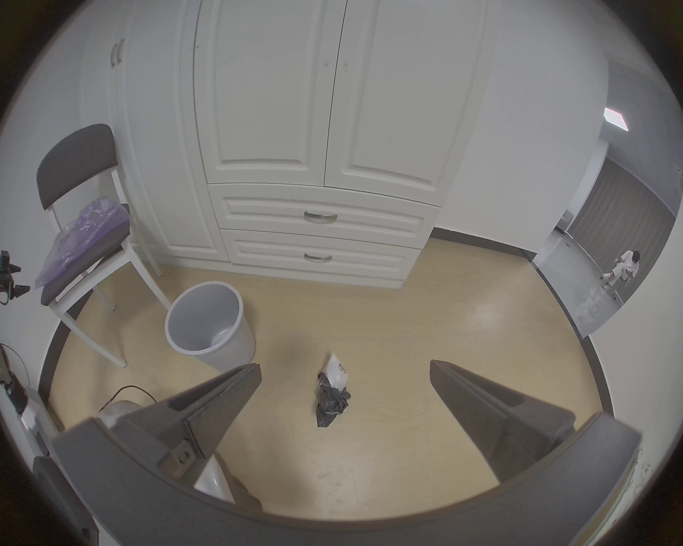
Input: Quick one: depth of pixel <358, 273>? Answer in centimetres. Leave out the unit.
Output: 79.7
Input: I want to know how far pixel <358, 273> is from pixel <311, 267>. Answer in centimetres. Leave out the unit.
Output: 20.0
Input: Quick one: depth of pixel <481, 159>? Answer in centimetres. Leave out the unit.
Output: 86.1
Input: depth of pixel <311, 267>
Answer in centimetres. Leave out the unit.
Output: 77.4
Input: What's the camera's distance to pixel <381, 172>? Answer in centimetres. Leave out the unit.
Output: 49.3
